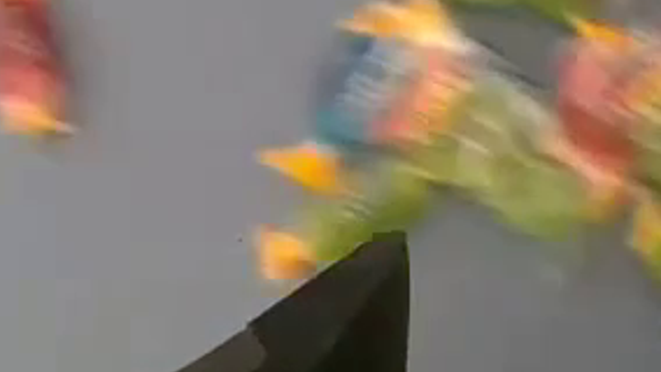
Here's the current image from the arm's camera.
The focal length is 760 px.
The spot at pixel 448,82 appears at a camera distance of 7in.
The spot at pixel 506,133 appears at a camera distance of 7in.
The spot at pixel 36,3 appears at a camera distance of 9in.
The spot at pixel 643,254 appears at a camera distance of 7in.
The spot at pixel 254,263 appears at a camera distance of 8in.
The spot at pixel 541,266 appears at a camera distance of 7in.
